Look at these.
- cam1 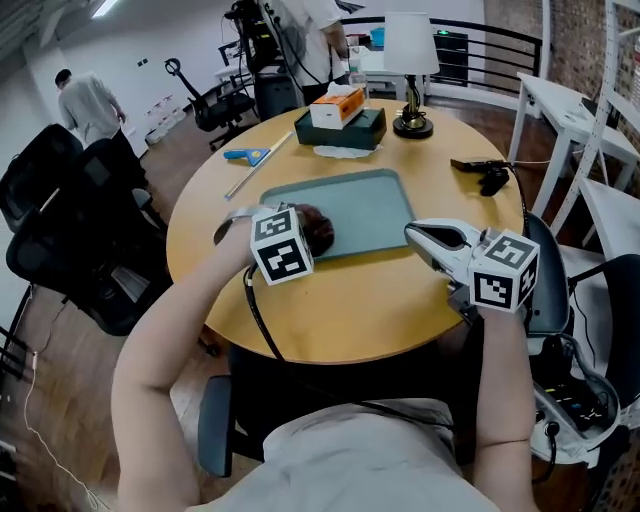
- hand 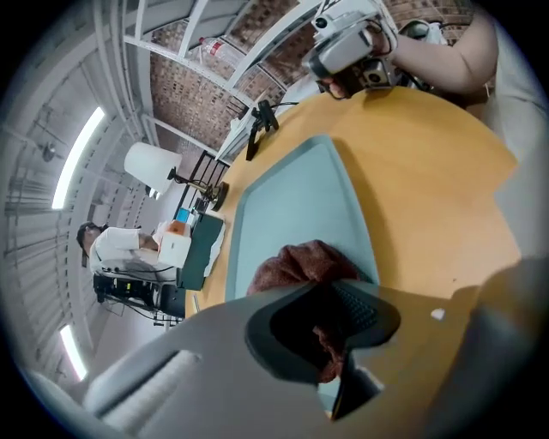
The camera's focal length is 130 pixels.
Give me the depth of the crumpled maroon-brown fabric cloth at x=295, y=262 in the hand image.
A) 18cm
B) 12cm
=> B)
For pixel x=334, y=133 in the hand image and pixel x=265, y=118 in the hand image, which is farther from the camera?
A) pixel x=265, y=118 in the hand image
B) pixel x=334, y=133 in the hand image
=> A)
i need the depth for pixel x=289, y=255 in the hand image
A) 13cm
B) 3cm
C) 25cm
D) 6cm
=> A)
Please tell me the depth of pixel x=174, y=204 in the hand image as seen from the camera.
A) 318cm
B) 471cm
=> A)
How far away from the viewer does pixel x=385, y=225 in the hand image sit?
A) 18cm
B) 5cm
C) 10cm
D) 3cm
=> C)
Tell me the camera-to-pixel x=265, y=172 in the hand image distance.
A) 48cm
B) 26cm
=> B)
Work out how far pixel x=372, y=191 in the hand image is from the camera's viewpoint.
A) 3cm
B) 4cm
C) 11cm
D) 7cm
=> C)
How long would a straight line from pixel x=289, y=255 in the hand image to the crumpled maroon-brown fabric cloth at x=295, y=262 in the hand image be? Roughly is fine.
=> 1cm
